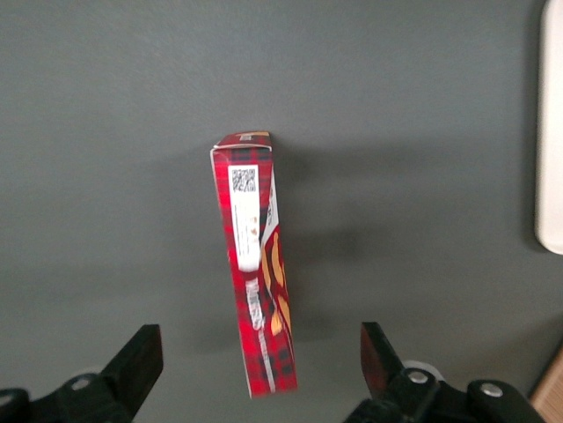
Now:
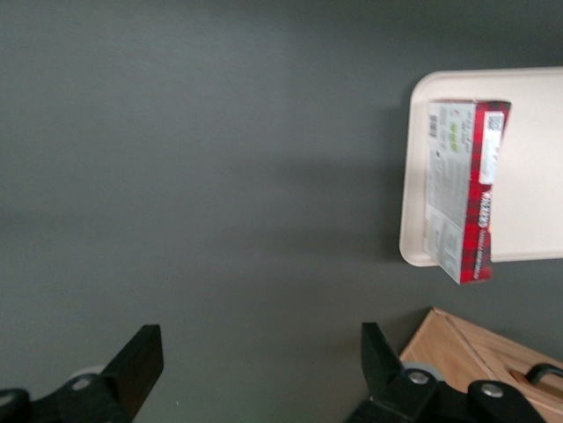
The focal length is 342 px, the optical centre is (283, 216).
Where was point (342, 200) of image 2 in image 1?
[453, 182]
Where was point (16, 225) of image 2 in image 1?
[35, 281]
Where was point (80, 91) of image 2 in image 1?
[86, 91]
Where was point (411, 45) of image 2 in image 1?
out of view
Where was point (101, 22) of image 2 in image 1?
out of view
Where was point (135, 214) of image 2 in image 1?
[180, 244]
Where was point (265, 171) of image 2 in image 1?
[345, 159]
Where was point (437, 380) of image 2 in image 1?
on the gripper
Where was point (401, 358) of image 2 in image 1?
[553, 380]
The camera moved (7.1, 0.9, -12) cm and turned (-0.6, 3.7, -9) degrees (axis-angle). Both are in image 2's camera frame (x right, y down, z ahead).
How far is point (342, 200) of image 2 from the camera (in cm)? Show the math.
Match in image 1: (453, 182)
Lens distortion: small
With the camera's turn undone = (453, 182) rotated by (0.6, -3.7, 9) degrees = (430, 204)
Parallax in x = 430 − 342 = 88 px
Pixels from centre = 430 − 283 = 147 px
Depth = (focal length × move right − pixels from centre × move ahead) / parallax = (342 × 7.1 − 147 × (-12)) / 88 = (2428.2 − (-1764)) / 88 = 4192.2 / 88 = 47.6 cm
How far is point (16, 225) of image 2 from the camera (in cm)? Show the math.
Match in image 1: (35, 281)
Lens distortion: small
With the camera's turn undone = (35, 281) rotated by (0.6, -3.7, 9) degrees = (-7, 237)
Parallax in x = -7 − 16 = -23 px
Pixels from centre = -7 − 283 = -290 px
Depth = (focal length × move right − pixels from centre × move ahead) / parallax = (342 × 7.1 − (-290) × (-12)) / (-23) = (2428.2 − 3480) / (-23) = -1051.8 / (-23) = 45.7 cm
